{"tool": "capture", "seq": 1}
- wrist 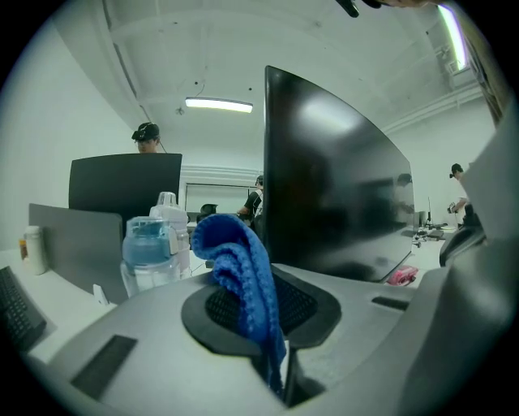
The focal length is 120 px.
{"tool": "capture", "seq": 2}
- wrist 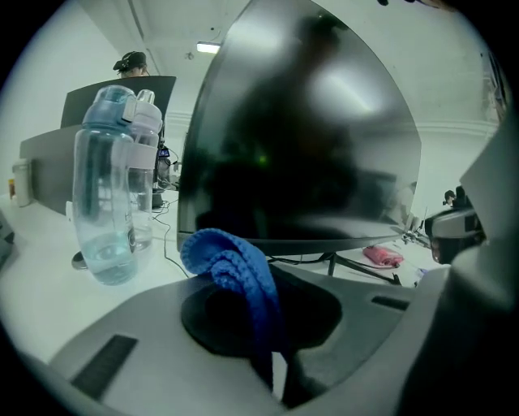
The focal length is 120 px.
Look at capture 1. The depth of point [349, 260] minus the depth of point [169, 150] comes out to -2.57 metres.
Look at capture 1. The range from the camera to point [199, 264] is 0.54 metres.
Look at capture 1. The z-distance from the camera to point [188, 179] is 3.08 metres.
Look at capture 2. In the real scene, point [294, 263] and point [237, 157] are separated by 0.25 metres, point to point.
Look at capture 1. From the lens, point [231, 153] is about 3.16 metres away.
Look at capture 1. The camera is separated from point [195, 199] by 3.15 metres.
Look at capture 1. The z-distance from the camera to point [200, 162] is 2.95 metres.
